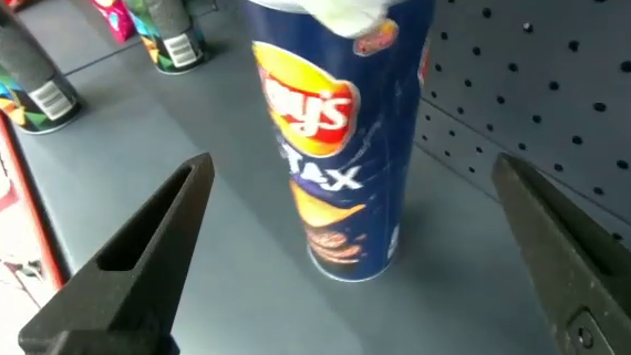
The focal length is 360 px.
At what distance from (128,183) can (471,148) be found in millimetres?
290

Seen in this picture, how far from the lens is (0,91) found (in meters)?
0.354

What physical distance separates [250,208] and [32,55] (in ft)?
0.862

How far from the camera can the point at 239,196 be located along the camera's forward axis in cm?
31.2

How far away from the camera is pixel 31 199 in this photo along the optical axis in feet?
1.106

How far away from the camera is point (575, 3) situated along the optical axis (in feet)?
0.580

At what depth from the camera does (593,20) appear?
0.174 metres

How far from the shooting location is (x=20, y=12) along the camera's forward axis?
57.6 cm

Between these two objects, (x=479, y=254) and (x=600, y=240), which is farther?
(x=479, y=254)

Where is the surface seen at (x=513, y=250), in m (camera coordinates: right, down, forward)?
(0.143, 0.053, 0.260)

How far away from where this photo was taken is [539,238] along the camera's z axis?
95 mm

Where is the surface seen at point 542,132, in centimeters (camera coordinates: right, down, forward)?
(14.2, -2.8, 22.5)

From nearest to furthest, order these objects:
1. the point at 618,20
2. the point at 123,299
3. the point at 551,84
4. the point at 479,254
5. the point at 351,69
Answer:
the point at 123,299, the point at 351,69, the point at 618,20, the point at 551,84, the point at 479,254

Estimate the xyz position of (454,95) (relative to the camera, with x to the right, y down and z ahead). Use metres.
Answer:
(0.102, -0.060, 0.265)

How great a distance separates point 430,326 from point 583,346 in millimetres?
168

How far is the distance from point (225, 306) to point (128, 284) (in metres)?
0.192

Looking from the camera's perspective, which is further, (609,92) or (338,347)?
(338,347)

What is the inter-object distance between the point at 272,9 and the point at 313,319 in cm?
19.8

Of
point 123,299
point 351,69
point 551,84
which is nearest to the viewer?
point 123,299

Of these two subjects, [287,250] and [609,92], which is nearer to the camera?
[609,92]

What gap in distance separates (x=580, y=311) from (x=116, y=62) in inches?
20.37

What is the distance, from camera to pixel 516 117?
234 mm

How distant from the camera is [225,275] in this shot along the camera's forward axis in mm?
268
